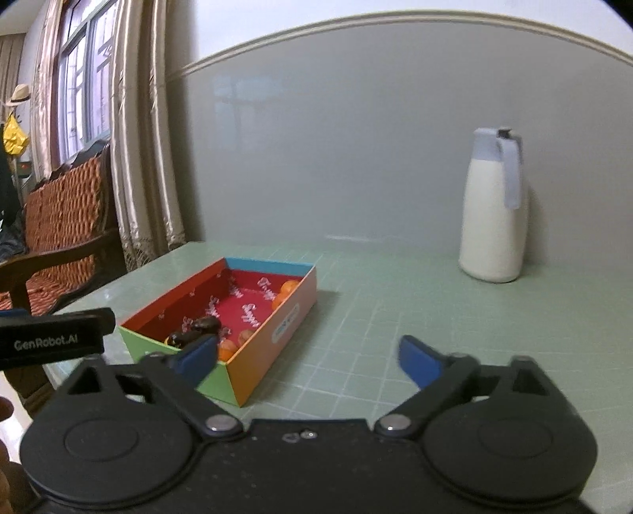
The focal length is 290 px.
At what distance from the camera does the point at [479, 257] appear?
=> 44.9 cm.
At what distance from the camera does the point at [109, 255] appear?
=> 80.0 cm.
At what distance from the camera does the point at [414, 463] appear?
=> 4.4 cm.
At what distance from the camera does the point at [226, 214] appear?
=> 79.3 cm.
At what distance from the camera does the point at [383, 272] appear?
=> 53.4 cm.
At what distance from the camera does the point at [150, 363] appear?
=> 8.1 cm.
